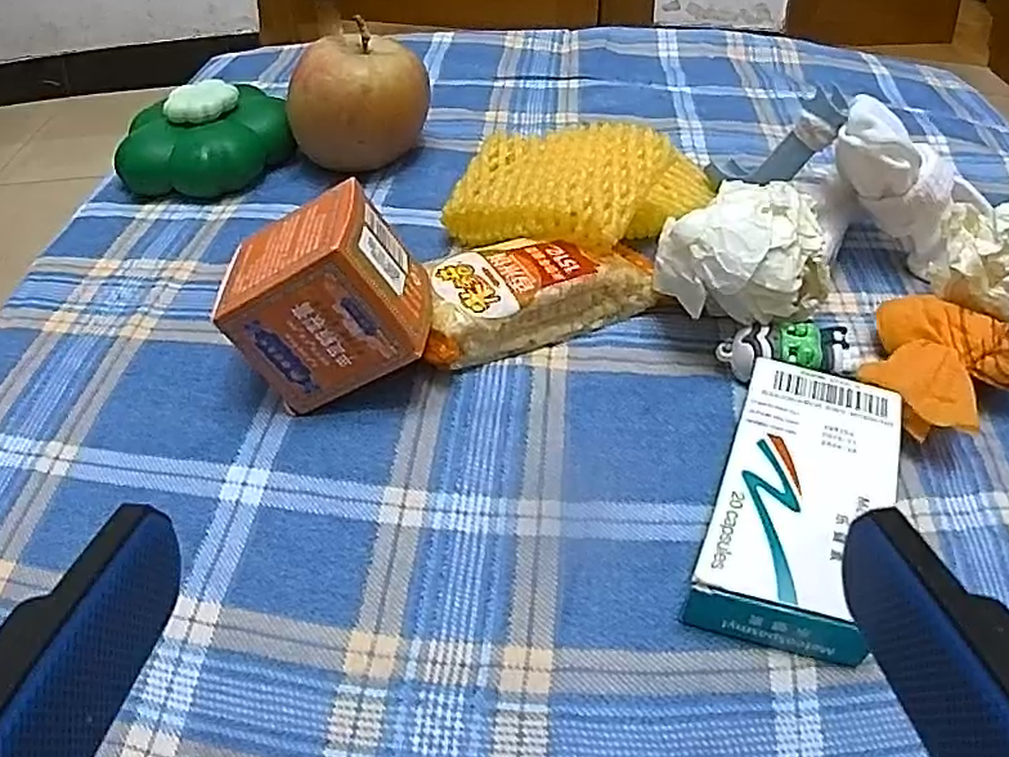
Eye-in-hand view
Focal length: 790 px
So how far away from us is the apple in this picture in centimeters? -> Looks like 33.8 cm.
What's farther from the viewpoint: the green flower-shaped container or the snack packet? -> The green flower-shaped container is further.
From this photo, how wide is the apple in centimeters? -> Somewhere near 6.7 cm.
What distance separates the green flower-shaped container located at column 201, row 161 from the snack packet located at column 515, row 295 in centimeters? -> Close to 17.6 cm.
